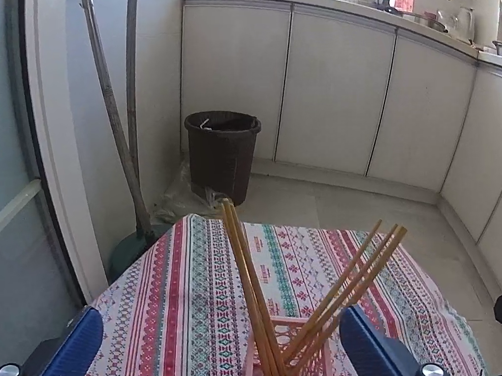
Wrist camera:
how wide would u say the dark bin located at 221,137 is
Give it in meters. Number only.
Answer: 0.21
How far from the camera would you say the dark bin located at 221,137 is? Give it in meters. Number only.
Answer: 0.91
